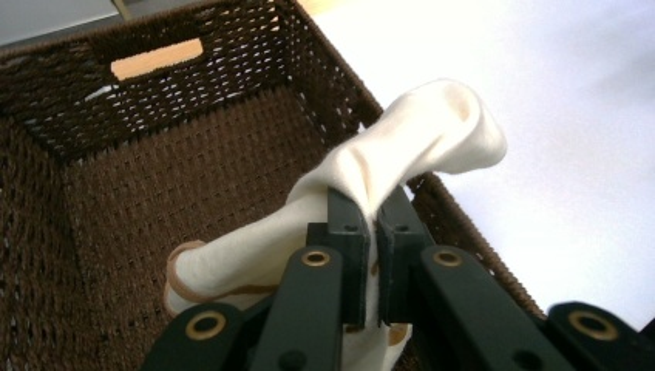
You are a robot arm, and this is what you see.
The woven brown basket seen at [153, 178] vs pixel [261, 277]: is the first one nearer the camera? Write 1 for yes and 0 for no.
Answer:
0
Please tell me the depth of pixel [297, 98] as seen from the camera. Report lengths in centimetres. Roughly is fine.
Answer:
about 38 cm
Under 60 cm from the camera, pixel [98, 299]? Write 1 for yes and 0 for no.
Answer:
1
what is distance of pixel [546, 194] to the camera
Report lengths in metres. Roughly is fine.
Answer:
about 0.35 m
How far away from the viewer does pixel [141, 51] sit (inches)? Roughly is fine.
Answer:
about 11 in
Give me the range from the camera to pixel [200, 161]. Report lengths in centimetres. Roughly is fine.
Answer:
about 34 cm
